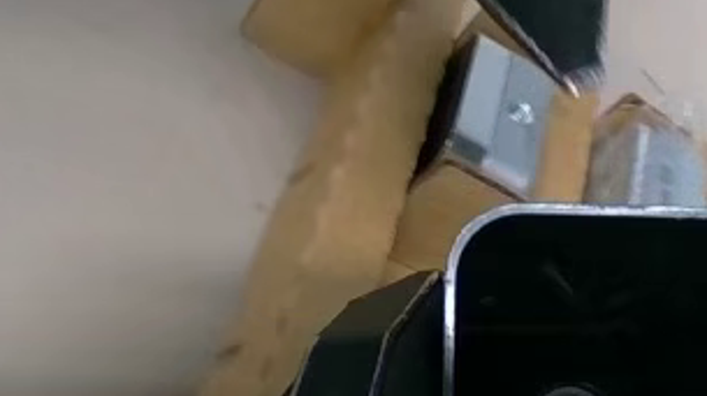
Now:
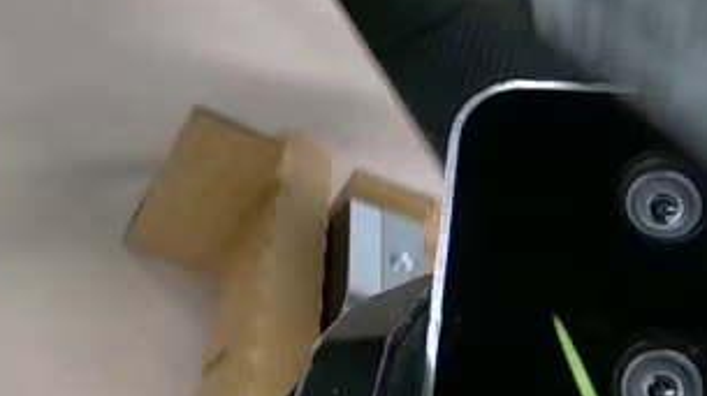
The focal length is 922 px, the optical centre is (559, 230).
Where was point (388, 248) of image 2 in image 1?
[509, 96]
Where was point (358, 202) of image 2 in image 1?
[486, 39]
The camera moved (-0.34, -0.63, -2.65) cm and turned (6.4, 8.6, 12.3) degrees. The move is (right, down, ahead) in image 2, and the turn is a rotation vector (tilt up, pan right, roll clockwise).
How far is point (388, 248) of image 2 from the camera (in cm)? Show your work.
Match in image 1: (509, 96)
Lens distortion: small
Without the rotation = (509, 96) rotated by (-6.4, -8.6, -12.3) degrees = (353, 226)
Disparity in x = 353 - 388 = -35 px
Pixels from centre = 353 - 559 = -206 px
Depth = (focal length * move right - pixels from centre * move ahead) / disparity = (922 * (-0.34) - (-206) * (-2.65)) / (-35) = (-313.48 - 545.9) / (-35) = -859.38 / (-35) = 24.6 cm
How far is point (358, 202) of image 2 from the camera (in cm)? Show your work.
Match in image 1: (486, 39)
Lens distortion: small
Without the rotation = (486, 39) rotated by (-6.4, -8.6, -12.3) degrees = (318, 175)
Disparity in x = 318 - 358 = -40 px
Pixels from centre = 318 - 559 = -241 px
Depth = (focal length * move right - pixels from centre * move ahead) / disparity = (922 * (-0.34) - (-241) * (-2.65)) / (-40) = (-313.48 - 638.65) / (-40) = -952.13 / (-40) = 23.8 cm
